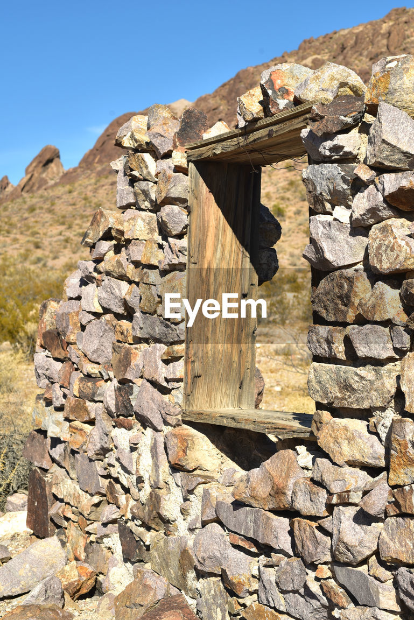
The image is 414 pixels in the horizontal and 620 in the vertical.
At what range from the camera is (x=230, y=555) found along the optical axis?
10.6 ft

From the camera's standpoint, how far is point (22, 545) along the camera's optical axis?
538cm

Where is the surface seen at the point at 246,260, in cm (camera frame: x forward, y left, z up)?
(409, -26, 33)

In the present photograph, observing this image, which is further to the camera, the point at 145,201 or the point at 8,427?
the point at 8,427

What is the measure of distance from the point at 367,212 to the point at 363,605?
1518 millimetres

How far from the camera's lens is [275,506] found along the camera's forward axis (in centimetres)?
290

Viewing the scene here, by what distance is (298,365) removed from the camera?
33.8 ft

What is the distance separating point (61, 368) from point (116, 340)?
0.99 m

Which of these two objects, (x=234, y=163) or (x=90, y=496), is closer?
(x=234, y=163)

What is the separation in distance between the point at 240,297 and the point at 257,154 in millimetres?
935

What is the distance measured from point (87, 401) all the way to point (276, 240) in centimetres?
190

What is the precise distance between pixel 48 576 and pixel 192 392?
1968mm

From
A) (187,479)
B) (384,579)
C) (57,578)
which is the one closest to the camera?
(384,579)

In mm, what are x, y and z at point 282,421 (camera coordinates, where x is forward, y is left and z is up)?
(3171, -384, -564)

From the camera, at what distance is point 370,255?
2.45 meters

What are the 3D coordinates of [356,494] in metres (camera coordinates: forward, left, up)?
(2.44, -0.58, -0.72)

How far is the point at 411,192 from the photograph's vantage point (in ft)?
7.54

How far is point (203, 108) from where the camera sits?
42.2m

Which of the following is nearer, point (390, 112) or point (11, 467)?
point (390, 112)

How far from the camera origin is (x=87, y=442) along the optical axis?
4790mm

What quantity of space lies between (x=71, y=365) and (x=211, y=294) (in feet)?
5.74

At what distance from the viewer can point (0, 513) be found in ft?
19.5

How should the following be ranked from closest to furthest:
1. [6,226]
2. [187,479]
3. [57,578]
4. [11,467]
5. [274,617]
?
[274,617]
[187,479]
[57,578]
[11,467]
[6,226]
